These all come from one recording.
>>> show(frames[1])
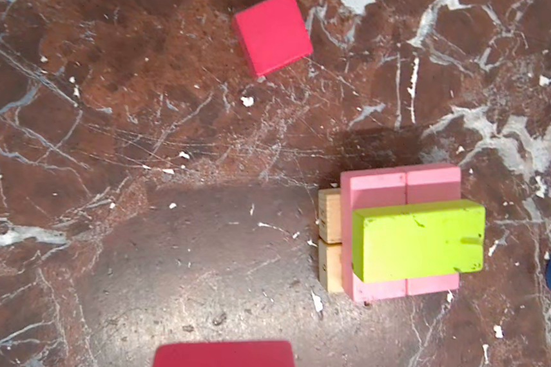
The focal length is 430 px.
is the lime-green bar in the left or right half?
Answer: right
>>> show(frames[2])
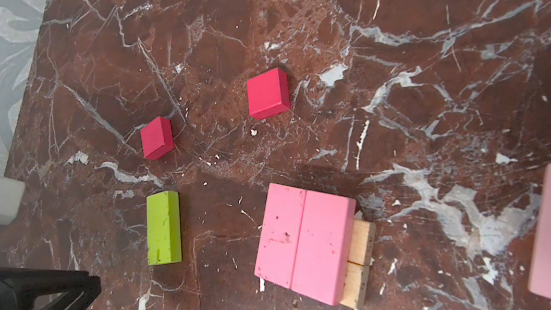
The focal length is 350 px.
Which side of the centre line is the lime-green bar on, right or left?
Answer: left
